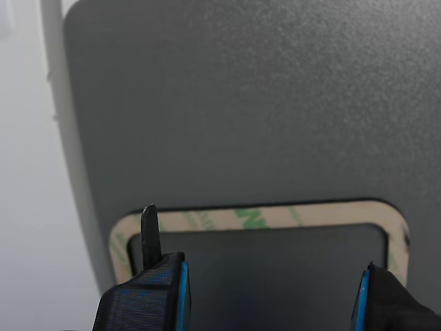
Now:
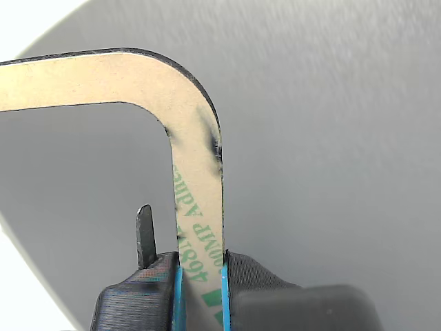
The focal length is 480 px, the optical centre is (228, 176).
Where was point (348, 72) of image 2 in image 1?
out of view
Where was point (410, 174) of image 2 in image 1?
out of view
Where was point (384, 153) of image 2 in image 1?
out of view
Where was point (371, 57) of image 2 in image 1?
out of view
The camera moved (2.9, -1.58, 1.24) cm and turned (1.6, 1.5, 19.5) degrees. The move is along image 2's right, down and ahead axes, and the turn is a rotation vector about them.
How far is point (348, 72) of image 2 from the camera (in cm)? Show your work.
Match in image 1: out of view, so can't triangulate
Depth: about 19.5 cm
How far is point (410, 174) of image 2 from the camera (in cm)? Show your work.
Match in image 1: out of view, so can't triangulate
Depth: about 20.8 cm
